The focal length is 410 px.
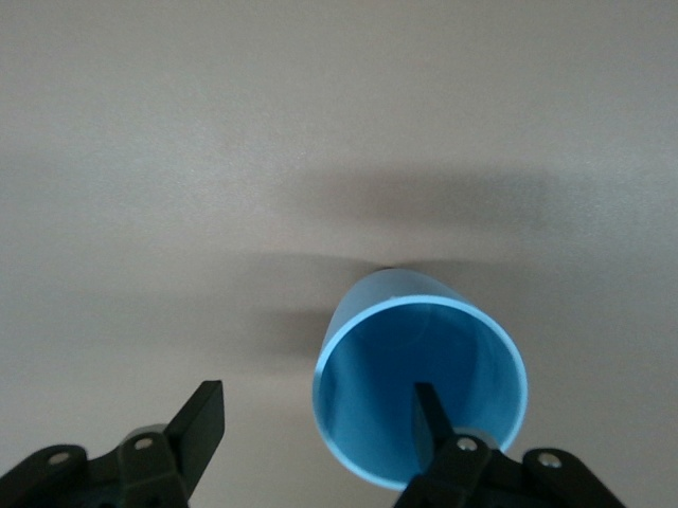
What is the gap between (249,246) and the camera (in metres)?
0.231

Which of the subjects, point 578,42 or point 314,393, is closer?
point 314,393

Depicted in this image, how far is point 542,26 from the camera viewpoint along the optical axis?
211 millimetres

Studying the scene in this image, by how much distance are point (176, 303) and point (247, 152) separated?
9.5 centimetres

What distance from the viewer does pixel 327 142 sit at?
22.1 cm

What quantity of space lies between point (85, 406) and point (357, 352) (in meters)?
0.171

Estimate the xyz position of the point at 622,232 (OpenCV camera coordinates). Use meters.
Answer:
(0.158, -0.015, 0.229)

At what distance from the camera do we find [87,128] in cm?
22.0

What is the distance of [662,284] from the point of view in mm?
234

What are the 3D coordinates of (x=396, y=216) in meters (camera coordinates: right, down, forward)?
(0.030, -0.023, 0.228)

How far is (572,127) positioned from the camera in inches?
8.64

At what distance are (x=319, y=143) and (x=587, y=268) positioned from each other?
0.167m

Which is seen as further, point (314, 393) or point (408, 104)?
point (408, 104)

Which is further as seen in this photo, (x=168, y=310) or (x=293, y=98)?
(x=168, y=310)

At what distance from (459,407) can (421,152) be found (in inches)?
5.14

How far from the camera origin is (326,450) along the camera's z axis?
25.3cm

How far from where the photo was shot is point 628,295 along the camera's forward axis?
0.235 metres

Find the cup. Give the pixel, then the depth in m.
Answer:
(379, 370), 0.222 m
